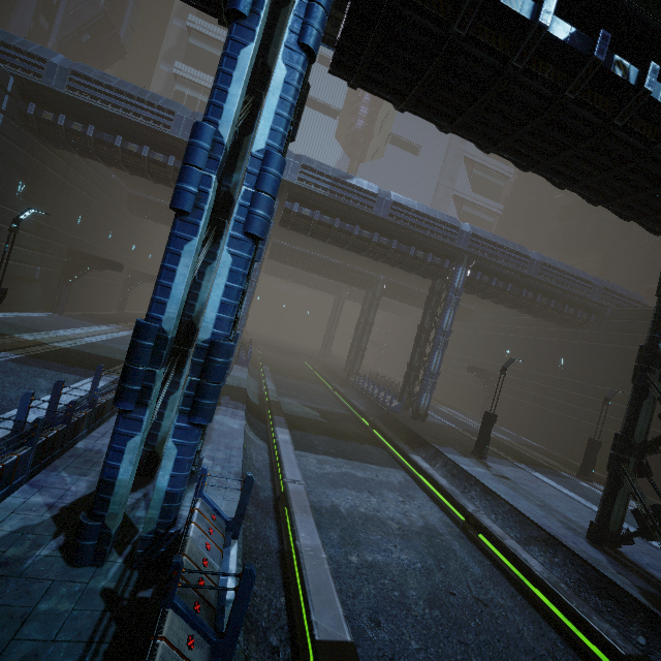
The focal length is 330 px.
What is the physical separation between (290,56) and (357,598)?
33.7ft

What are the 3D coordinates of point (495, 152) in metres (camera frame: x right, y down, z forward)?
(4.37, -4.73, 8.77)

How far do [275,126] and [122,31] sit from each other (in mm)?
51033

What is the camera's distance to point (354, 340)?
3978 cm

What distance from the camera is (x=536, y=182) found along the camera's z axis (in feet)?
174

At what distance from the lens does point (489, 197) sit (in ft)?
171

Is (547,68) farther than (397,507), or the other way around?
(397,507)

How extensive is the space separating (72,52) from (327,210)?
38048mm

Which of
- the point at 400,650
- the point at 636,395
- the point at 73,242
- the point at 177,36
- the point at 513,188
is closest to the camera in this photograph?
the point at 400,650

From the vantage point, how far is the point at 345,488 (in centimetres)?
1220

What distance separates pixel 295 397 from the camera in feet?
80.8

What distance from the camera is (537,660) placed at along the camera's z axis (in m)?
6.88

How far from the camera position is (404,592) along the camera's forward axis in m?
7.75

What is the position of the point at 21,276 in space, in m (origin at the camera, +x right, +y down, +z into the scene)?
(-18.91, -3.31, 20.20)

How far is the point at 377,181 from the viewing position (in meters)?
47.0

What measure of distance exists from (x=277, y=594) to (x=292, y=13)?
1015cm

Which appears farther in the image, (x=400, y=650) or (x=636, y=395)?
(x=636, y=395)

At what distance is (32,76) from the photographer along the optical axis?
1609cm

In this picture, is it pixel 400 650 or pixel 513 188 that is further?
pixel 513 188

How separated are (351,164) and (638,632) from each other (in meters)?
79.8

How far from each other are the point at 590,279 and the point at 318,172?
71.2ft

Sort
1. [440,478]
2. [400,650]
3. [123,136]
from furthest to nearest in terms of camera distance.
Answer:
1. [123,136]
2. [440,478]
3. [400,650]

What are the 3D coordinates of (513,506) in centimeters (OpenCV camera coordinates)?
(673, 647, 1214)
